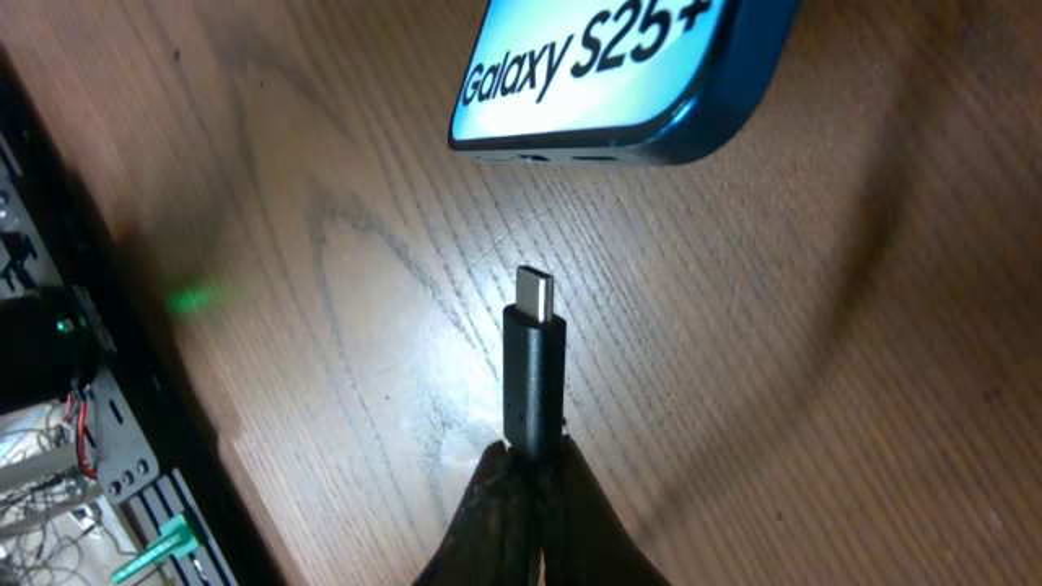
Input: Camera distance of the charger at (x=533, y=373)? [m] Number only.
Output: 0.086
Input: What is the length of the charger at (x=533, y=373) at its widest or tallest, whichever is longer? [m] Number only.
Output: 0.031
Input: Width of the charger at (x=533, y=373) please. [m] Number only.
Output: 0.010
